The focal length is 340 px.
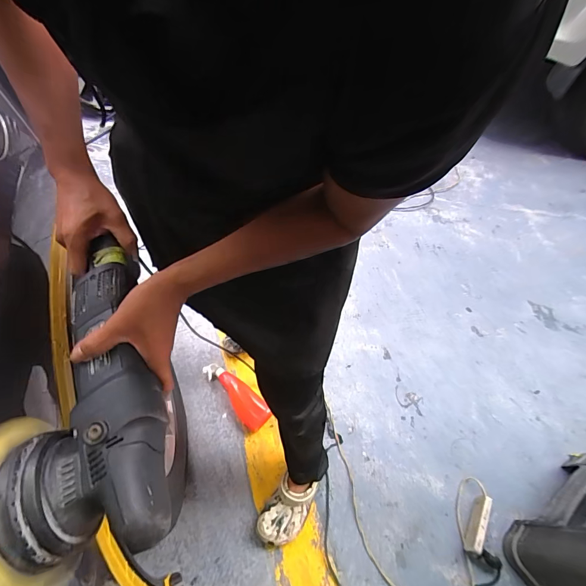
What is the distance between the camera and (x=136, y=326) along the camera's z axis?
36.0 cm

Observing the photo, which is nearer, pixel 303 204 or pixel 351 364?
pixel 303 204

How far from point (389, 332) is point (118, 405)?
50.91 inches

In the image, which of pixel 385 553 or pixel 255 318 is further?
pixel 385 553

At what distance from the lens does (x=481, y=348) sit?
4.737 ft

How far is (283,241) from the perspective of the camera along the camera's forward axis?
422 mm

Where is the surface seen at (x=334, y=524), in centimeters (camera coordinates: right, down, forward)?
(12.9, 71.9, 106.1)

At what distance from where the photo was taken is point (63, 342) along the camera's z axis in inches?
18.36

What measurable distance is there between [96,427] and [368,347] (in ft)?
4.050

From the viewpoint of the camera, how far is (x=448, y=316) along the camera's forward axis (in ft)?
4.978

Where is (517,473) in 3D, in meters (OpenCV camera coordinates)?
(0.750, 0.605, 1.142)

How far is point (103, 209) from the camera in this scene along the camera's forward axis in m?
0.433

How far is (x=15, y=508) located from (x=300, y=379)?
0.447m

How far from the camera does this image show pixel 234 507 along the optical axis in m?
1.095

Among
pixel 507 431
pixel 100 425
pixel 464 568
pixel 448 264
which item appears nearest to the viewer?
pixel 100 425

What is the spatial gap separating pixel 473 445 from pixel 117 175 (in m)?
1.344

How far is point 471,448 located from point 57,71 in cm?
145.1

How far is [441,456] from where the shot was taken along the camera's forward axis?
1.178 meters

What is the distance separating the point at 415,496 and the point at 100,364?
112.6 cm

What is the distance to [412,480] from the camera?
1.127 m

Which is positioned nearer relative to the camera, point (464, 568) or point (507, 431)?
point (464, 568)

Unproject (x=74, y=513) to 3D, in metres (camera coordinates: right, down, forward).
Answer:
(-0.187, 0.189, 0.292)

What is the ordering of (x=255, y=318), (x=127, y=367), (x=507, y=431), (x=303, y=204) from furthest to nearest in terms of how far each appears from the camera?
(x=507, y=431), (x=255, y=318), (x=303, y=204), (x=127, y=367)
